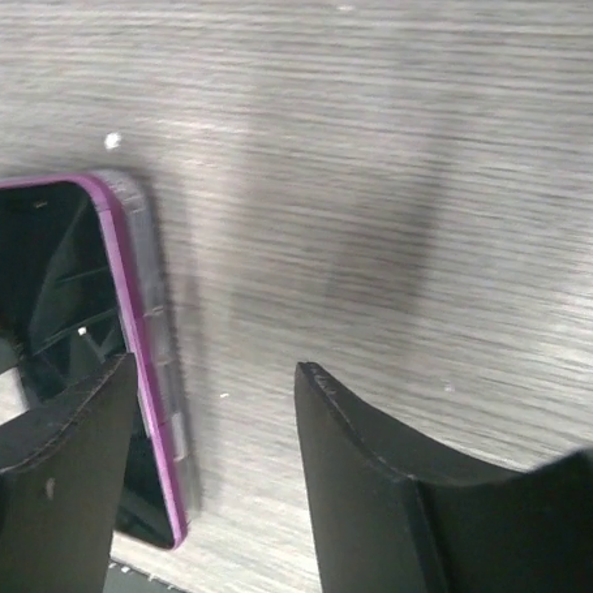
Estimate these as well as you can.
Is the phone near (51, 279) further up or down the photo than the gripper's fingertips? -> up
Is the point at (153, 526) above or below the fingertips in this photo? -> below
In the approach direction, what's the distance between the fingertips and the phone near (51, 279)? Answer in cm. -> 3.8
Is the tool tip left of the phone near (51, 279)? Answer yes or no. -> no
